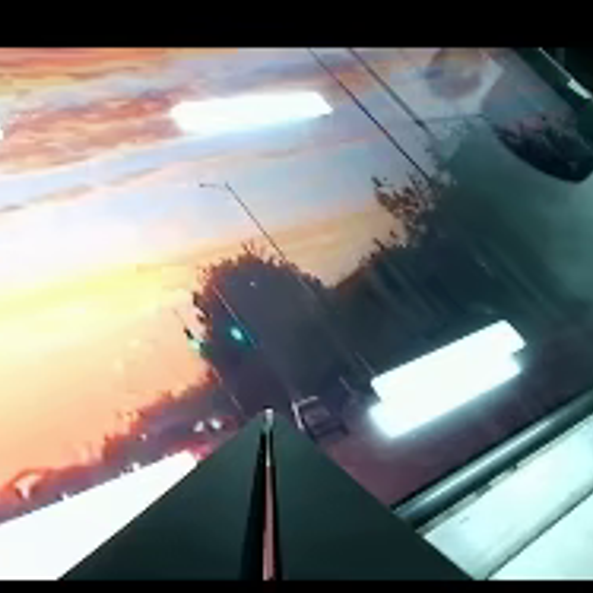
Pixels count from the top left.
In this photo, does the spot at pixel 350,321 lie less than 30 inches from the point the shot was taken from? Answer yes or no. Yes
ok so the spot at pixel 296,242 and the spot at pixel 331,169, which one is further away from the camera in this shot The spot at pixel 331,169
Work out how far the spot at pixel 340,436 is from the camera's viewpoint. 19.0 inches
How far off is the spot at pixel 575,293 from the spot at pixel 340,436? 13.9 inches
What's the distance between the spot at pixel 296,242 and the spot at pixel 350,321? 3.0 inches
